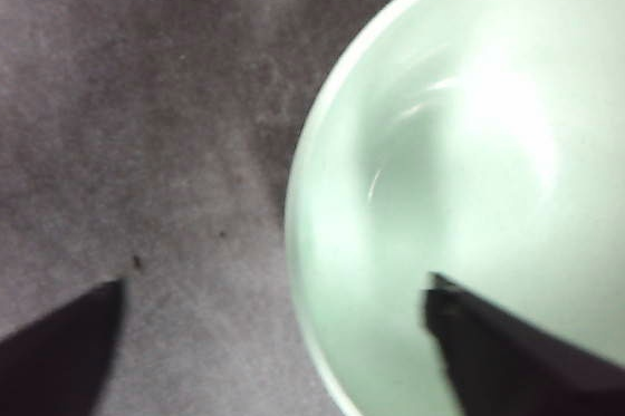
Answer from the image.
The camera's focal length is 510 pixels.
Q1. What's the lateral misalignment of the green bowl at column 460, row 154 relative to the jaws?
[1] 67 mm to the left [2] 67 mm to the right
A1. 2

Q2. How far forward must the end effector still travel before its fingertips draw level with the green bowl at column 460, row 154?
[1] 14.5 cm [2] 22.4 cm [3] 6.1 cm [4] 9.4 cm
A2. 3

